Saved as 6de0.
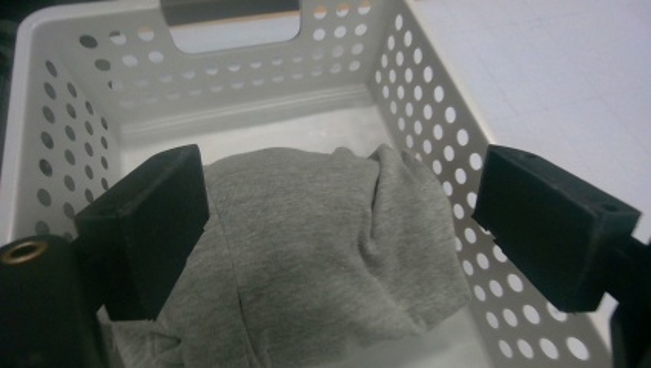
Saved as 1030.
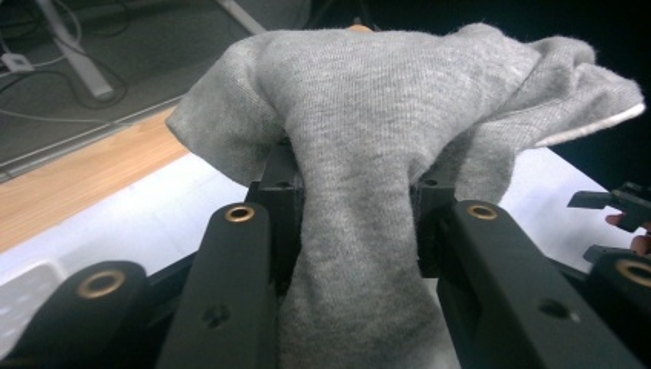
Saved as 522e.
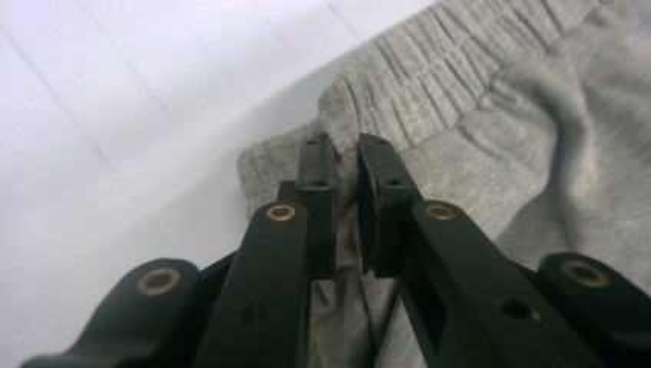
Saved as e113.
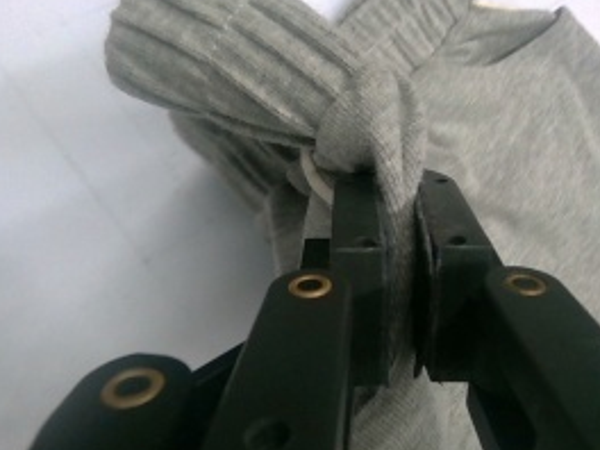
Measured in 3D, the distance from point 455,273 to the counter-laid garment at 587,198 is 0.229m.
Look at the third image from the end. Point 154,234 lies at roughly 0.370m from the camera.
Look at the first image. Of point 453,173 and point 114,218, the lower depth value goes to point 114,218.
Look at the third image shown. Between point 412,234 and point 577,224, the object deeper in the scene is point 577,224.
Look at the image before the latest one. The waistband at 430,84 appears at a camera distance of 0.149m.
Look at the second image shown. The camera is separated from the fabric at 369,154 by 0.081m.
